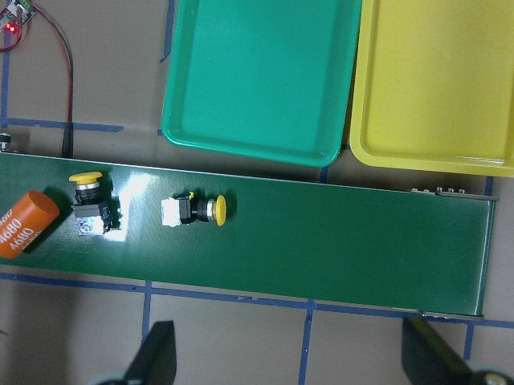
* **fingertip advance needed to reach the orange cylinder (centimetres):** 30.3
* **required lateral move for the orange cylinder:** left
